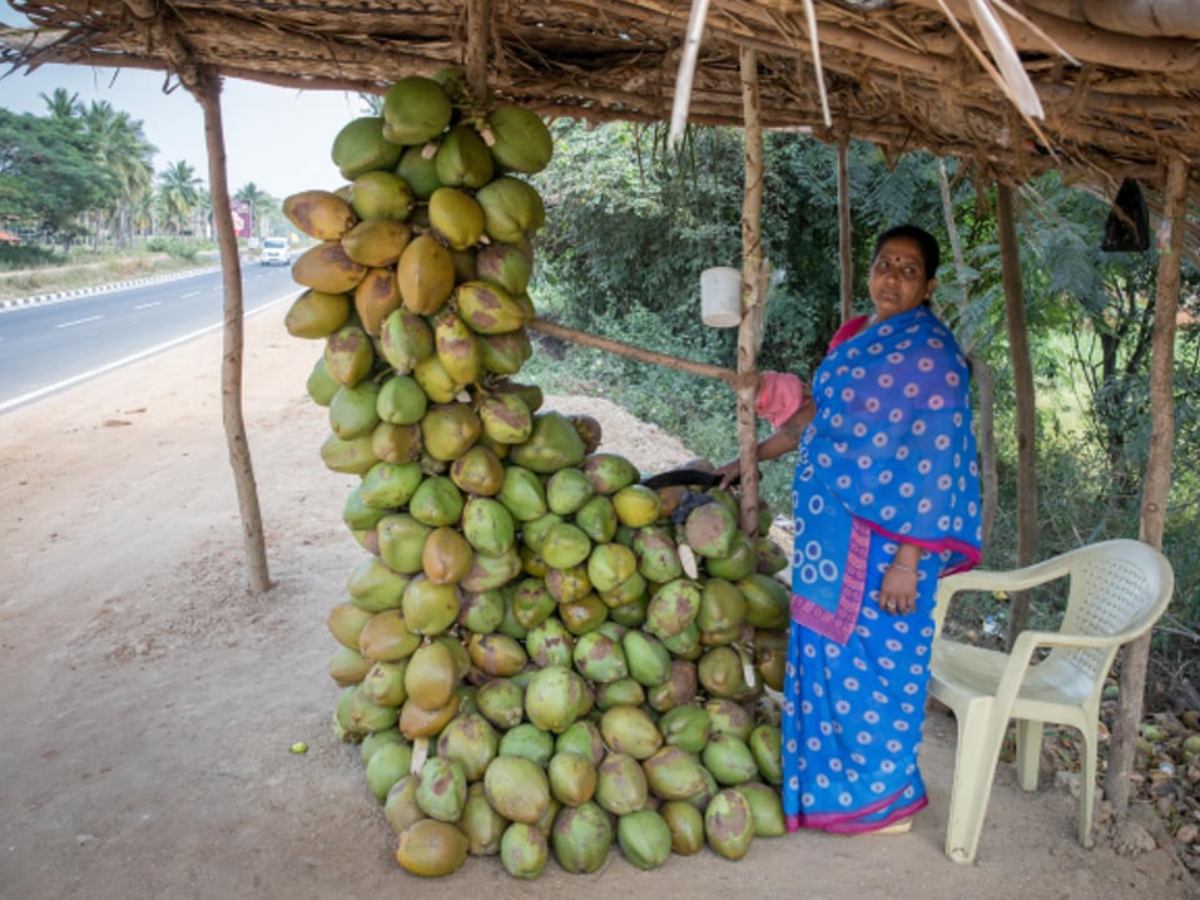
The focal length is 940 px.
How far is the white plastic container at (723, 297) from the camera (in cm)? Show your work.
Opposite edges: (720, 266), (720, 329)
Real span ≈ 18.0 cm
Apparent span = 329 - 266 = 63 px
Distance = focal length × real span / apparent span = 940 × 18.0 / 63 = 268.6 cm
